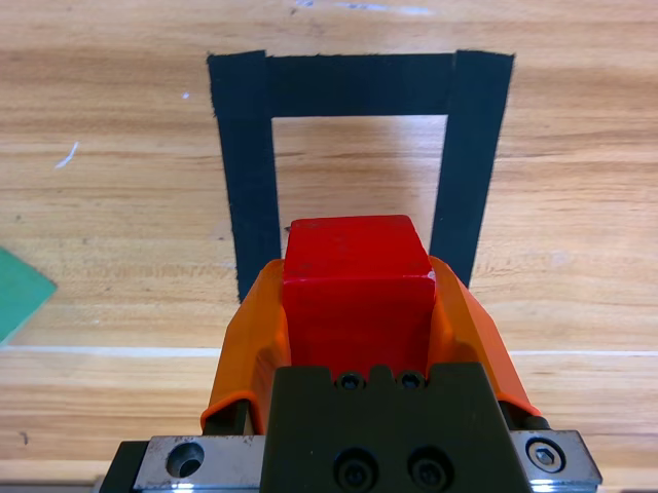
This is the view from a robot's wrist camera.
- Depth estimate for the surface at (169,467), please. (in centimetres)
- Maybe 7.5 centimetres.
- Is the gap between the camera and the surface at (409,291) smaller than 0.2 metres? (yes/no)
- Yes.
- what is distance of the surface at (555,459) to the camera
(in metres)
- The depth is 0.073 metres.
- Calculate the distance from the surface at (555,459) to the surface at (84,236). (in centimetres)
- Around 17.9 centimetres, point to point.
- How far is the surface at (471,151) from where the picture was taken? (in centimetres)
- I'd say 14.9 centimetres.
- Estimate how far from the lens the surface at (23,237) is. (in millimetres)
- 170 millimetres.
